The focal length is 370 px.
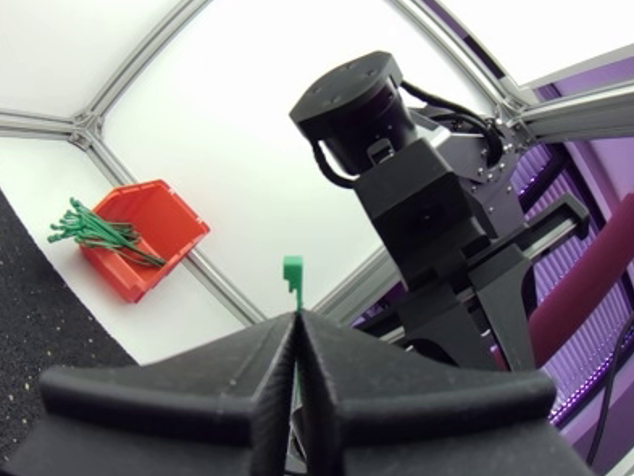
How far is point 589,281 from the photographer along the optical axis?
1.835m

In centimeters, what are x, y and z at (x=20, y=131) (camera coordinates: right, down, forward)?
(-57.2, -20.1, 51.4)

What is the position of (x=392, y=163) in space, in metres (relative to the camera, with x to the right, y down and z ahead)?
(0.034, -0.033, 0.160)

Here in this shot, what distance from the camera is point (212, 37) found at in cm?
71.4

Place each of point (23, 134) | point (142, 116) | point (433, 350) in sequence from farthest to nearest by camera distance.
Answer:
point (142, 116), point (23, 134), point (433, 350)

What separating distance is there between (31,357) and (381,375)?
1.312ft

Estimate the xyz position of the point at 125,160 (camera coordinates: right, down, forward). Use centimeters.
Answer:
(-45.3, -18.1, 76.8)

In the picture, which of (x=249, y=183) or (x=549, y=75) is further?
(x=249, y=183)

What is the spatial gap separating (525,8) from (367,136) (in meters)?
0.533

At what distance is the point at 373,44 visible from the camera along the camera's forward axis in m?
0.718

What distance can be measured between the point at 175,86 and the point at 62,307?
56.6 centimetres

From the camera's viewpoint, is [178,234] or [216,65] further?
[216,65]

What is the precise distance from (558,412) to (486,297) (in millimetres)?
3713

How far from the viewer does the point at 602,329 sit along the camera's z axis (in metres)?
2.504

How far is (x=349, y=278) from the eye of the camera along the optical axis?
0.793 m

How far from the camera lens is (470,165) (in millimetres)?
239

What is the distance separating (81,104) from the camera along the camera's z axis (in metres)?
0.681

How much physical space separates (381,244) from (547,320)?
183.4 centimetres

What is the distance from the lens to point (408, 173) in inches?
6.05

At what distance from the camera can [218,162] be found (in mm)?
770

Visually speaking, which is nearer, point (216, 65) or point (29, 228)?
point (29, 228)

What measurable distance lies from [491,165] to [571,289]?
2274mm

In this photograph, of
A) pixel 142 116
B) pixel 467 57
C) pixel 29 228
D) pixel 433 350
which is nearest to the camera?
pixel 433 350
